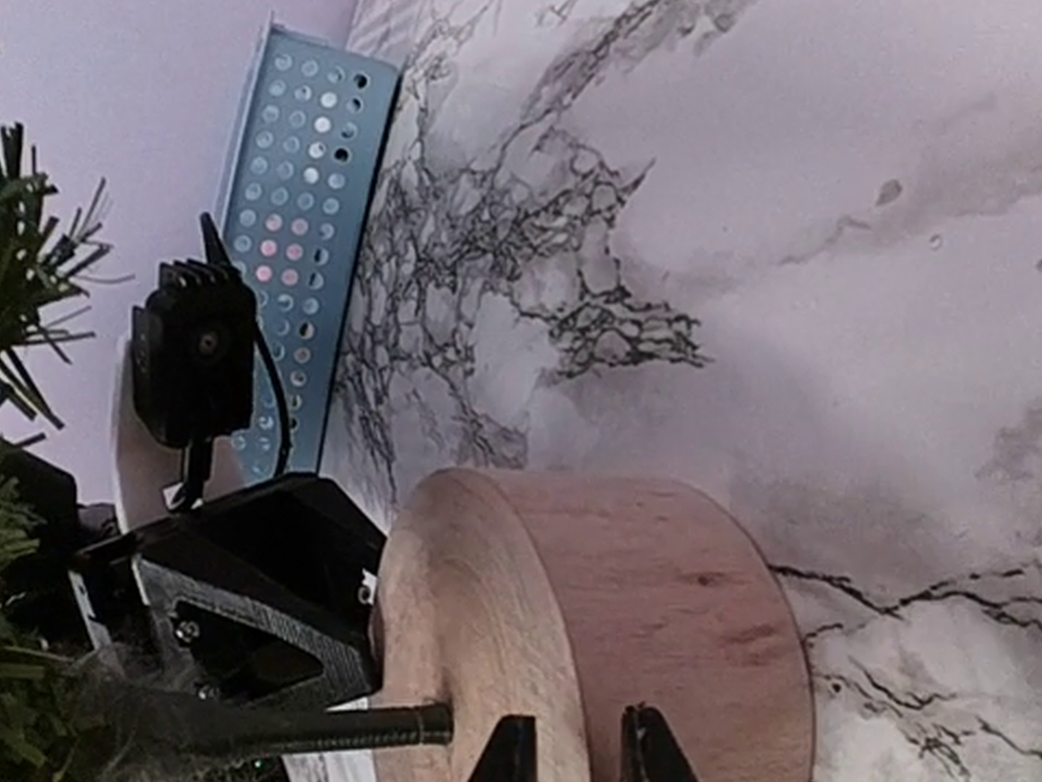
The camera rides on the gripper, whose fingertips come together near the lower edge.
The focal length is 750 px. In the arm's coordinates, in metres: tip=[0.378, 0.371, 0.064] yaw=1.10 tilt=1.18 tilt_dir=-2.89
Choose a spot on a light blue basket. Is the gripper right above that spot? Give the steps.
Light blue basket: pixel (315, 116)
Where the gripper would land: (733, 719)
Error right in the image ≈ -0.271 m
Error up in the image ≈ 0.277 m
Image right, in the arm's axes = (cos(yaw), sin(yaw)) = (cos(1.10), sin(1.10)) = (0.454, 0.891)
Image up, in the arm's axes = (-sin(yaw), cos(yaw)) = (-0.891, 0.454)
Move = error right × image right + error up × image up = -0.271 × (0.454, 0.891) + 0.277 × (-0.891, 0.454) = (-0.370, -0.116) m
New position = tip + move = (0.378, 0.371) + (-0.370, -0.116) = (0.008, 0.255) m
Distance to move = √((-0.370)² + (-0.116)²) = 0.388 m
Lined up (within 0.02 m)? 0.388 ≥ 0.02, so no
